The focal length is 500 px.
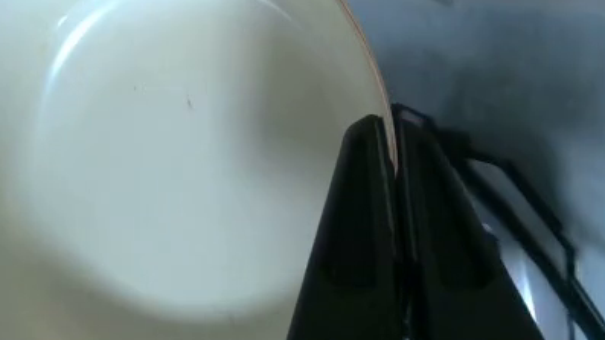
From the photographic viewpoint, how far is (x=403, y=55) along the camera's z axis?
0.762m

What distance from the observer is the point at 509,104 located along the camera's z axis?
685 mm

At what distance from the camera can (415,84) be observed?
0.755 metres

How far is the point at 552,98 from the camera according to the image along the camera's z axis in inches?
25.69

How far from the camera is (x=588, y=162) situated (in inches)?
25.44

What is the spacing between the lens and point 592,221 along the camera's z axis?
0.667 m

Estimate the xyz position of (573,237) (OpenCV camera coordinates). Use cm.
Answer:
(38.9, 9.7, 68.5)

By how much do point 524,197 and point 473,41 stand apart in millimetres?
237

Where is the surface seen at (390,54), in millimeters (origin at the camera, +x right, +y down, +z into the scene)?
(141, -184, 777)

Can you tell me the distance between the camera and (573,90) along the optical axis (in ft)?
2.083

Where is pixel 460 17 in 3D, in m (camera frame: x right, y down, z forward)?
(0.228, -0.219, 0.691)

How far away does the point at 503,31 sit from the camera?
2.184 ft

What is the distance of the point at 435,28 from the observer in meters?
0.717
